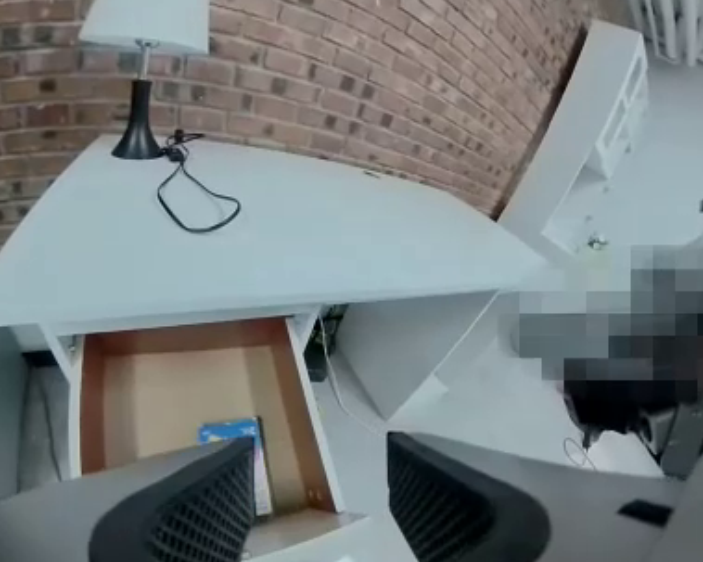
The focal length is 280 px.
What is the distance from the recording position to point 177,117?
1.811 ft

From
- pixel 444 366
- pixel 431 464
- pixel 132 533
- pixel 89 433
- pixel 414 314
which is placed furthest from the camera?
pixel 444 366

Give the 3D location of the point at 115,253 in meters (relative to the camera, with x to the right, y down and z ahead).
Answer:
(-0.214, -0.029, 0.206)

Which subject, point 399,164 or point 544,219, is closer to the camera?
point 399,164

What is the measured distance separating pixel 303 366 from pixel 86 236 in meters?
0.308

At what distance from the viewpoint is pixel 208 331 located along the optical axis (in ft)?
1.252

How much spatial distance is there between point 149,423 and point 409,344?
0.782m

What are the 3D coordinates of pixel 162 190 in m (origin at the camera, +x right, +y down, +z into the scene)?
(-0.257, -0.131, 0.329)

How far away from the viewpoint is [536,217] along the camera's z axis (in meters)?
1.353

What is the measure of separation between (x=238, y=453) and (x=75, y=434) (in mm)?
285

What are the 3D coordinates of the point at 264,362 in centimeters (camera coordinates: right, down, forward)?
(-14.7, 13.9, 45.0)

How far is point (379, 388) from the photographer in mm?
1048

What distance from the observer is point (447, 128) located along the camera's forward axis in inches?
40.27

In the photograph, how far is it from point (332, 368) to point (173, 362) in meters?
0.834

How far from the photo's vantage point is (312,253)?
32.8cm

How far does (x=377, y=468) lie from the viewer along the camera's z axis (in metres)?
0.852

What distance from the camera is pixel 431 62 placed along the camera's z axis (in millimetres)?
804

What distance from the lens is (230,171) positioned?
47.5cm

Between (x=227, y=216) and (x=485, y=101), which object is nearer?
(x=227, y=216)

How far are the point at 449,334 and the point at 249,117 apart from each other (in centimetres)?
81.1

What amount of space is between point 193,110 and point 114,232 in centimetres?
52.0

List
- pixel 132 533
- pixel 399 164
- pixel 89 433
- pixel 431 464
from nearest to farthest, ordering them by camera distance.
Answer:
pixel 132 533 → pixel 431 464 → pixel 89 433 → pixel 399 164

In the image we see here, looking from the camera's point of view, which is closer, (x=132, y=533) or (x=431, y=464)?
(x=132, y=533)
